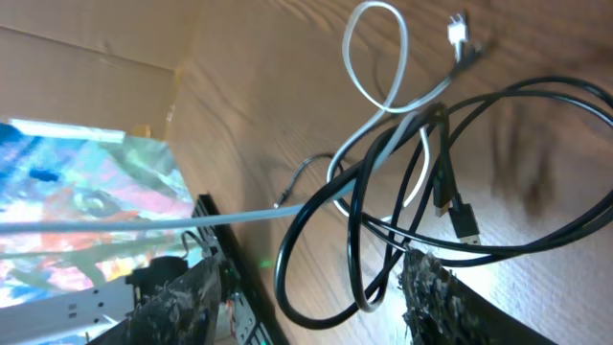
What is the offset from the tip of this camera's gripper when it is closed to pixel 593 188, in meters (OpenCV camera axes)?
(0.193, -0.023, 0.110)

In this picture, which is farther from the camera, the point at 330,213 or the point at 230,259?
the point at 230,259

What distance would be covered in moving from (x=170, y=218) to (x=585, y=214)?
1158 mm

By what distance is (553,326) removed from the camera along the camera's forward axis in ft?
0.71

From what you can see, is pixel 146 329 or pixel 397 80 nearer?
pixel 146 329

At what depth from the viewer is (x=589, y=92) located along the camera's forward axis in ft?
0.68

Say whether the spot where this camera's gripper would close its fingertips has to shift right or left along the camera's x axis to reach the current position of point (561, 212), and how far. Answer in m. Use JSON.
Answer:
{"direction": "right", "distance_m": 0.182}

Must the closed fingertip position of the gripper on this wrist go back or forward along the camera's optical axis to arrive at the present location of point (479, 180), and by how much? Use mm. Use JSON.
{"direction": "forward", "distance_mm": 164}

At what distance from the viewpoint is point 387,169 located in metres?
0.33

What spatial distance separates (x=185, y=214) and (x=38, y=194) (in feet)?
1.42

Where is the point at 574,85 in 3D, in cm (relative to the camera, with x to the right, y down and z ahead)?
(18.9, -5.9, 21.5)

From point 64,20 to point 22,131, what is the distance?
0.981 ft

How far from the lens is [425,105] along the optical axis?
298mm

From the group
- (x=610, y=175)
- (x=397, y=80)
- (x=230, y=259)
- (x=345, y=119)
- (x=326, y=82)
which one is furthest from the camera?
(x=230, y=259)

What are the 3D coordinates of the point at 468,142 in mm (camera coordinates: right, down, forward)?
(142, -25, 266)

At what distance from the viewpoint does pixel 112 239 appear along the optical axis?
107.1cm

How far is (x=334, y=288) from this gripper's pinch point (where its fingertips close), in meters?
0.30

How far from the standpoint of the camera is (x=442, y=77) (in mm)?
287

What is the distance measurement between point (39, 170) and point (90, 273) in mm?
473

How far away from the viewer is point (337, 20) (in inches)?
15.59

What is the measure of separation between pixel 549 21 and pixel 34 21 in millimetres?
861

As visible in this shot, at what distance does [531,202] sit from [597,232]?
40mm

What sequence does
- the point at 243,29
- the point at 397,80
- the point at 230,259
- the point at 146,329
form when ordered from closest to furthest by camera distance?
the point at 146,329 < the point at 397,80 < the point at 230,259 < the point at 243,29

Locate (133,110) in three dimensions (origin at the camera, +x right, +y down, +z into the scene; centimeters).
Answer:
(-46.5, -16.5, 84.5)

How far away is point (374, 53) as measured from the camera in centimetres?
34.9

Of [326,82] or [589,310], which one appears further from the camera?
[326,82]

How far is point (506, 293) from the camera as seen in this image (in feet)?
0.79
